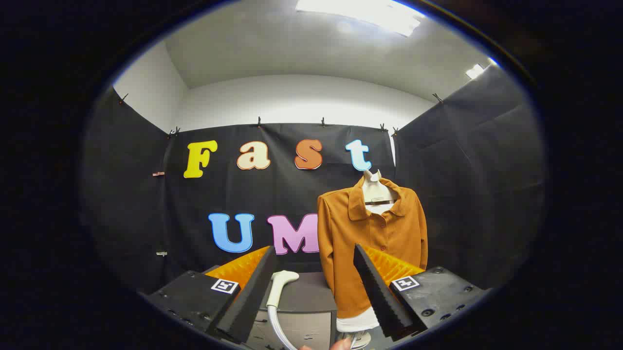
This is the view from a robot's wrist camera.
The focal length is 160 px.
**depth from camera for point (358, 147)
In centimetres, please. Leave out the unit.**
122.4

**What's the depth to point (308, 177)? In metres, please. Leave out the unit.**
1.080

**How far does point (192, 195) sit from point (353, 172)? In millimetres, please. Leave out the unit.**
1187

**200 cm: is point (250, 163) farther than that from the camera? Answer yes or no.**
no

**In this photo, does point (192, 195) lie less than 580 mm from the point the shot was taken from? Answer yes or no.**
no

